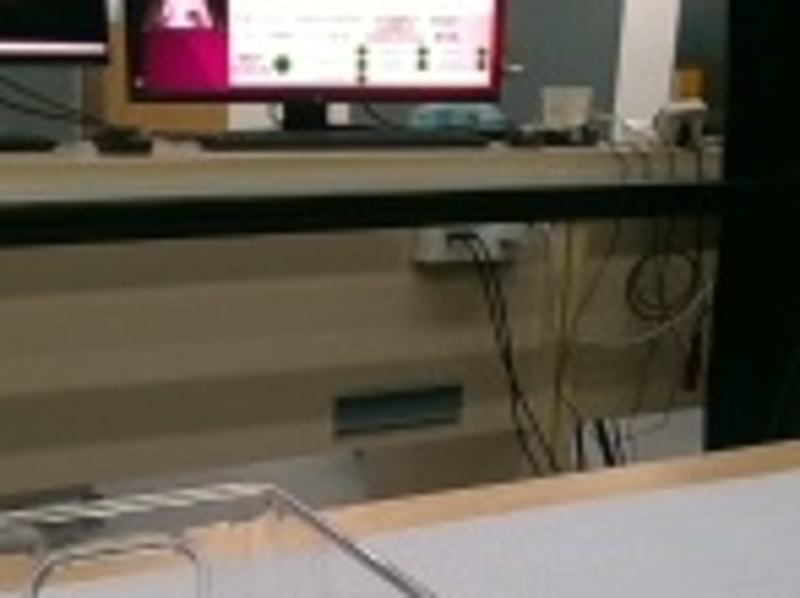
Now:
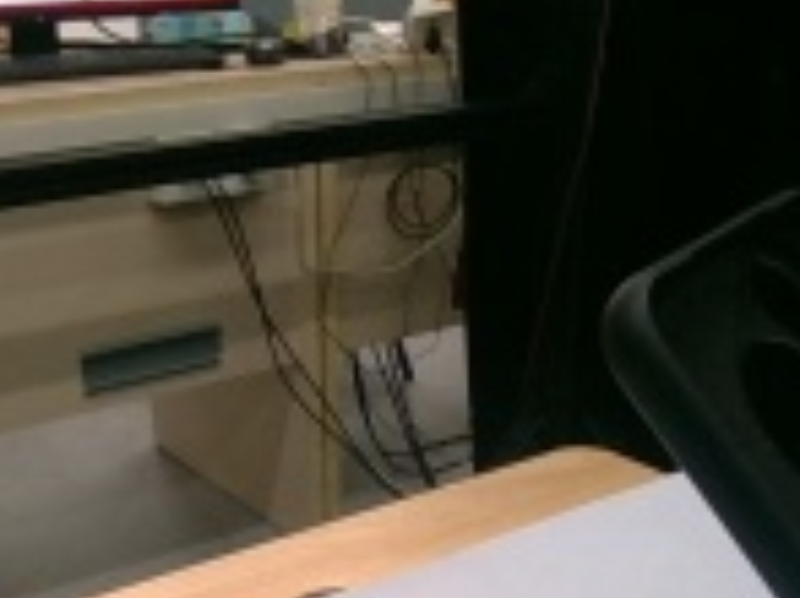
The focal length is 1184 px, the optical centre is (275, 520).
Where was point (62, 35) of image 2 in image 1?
[332, 117]
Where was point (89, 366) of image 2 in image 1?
[342, 409]
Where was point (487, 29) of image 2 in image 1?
[753, 110]
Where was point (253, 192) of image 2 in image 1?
[511, 260]
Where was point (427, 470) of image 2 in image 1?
hidden
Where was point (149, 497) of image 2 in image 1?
hidden
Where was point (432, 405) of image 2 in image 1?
hidden
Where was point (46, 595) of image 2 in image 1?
out of view
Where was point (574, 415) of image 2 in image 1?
out of view
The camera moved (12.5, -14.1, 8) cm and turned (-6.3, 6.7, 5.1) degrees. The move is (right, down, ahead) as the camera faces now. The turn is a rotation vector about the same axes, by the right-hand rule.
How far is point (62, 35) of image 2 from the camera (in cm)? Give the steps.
Same point in image 1: (332, 117)
Lens distortion: small
Without the rotation = (332, 117) rotated by (6.3, -6.7, -5.1) degrees = (149, -33)
Shift in x = 149 - 62 = 87 px
Pixels from centre = 149 - 275 = -126 px
Depth = (focal length * move right - pixels from centre * move ahead) / shift = (1184 * 12.5 - (-126) * 8) / 87 = (14800 - (-1008)) / 87 = 15808 / 87 = 181.7 cm
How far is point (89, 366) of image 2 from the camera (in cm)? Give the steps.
Same point in image 1: (342, 409)
Lens distortion: small
Without the rotation = (342, 409) rotated by (6.3, -6.7, -5.1) degrees = (187, 276)
Shift in x = 187 - 89 = 98 px
Pixels from centre = 187 - 275 = -88 px
Depth = (focal length * move right - pixels from centre * move ahead) / shift = (1184 * 12.5 - (-88) * 8) / 98 = (14800 - (-704)) / 98 = 15504 / 98 = 158.2 cm
